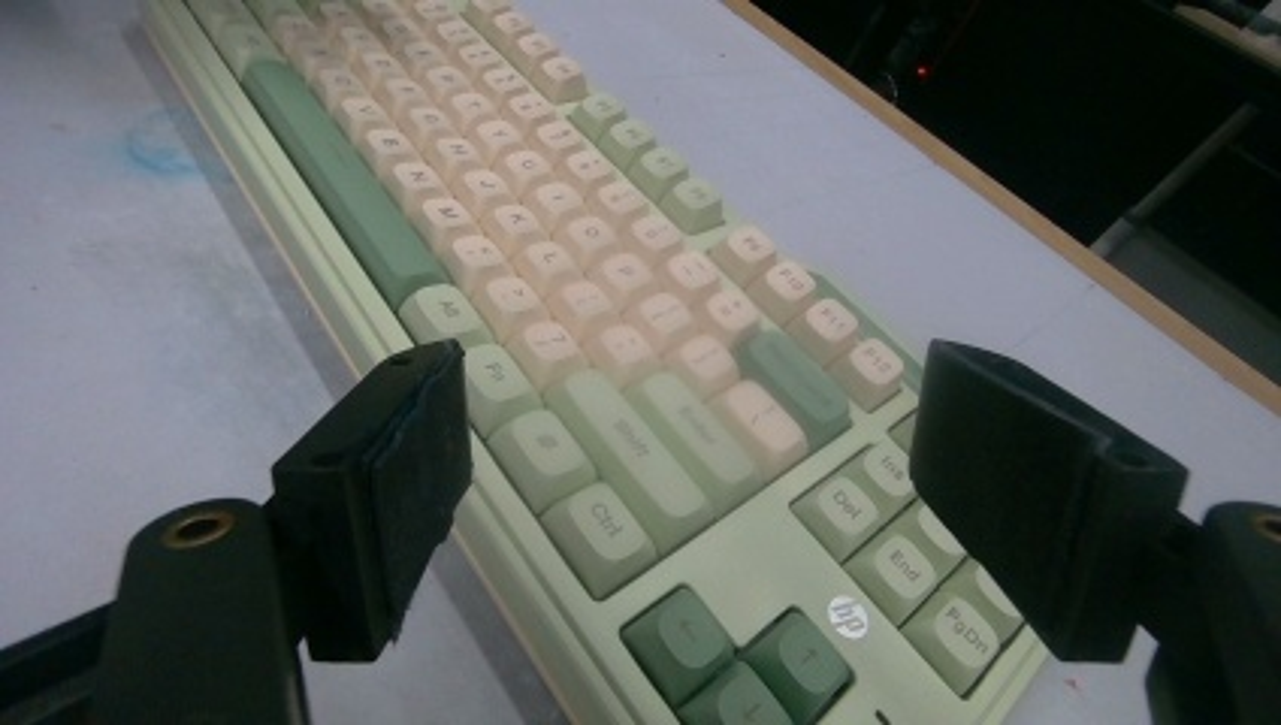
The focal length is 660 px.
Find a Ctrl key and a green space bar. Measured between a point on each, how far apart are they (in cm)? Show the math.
Ctrl key: at (590, 521), depth ≈ 14.5 cm
Green space bar: at (403, 267), depth ≈ 17.9 cm
Difference across the image ≈ 8.1 cm
Depth difference = 17.9 - 14.5 = 3.4 cm
Total distance = sqrt(difference across the image^2 + depth difference^2) = sqrt(8.1^2 + 3.4^2) = 8.8 cm
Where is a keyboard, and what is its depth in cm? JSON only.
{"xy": [732, 581], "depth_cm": 15.1}
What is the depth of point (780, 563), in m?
0.157
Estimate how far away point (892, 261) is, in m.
0.321
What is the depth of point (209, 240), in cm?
20.1
